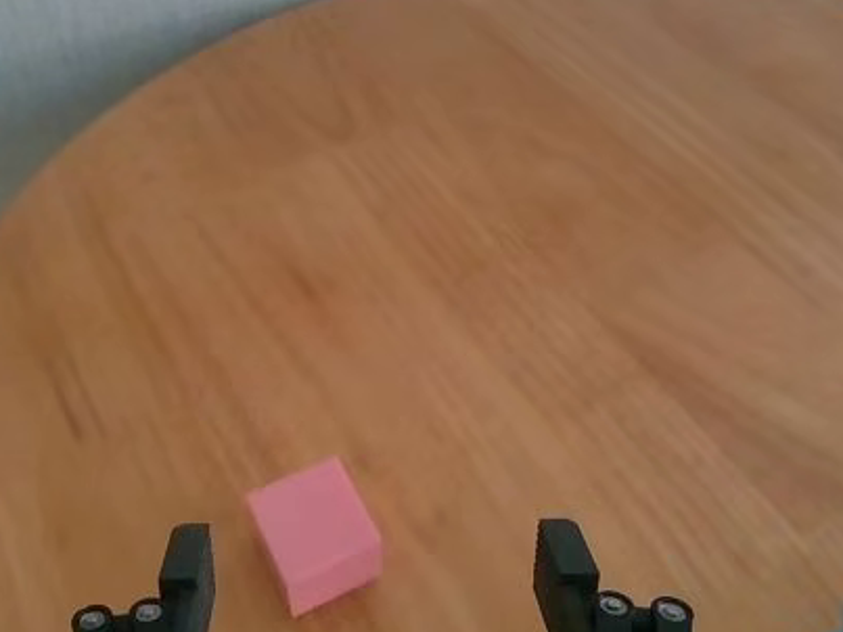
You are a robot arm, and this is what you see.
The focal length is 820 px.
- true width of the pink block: 30 mm
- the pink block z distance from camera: 235 mm
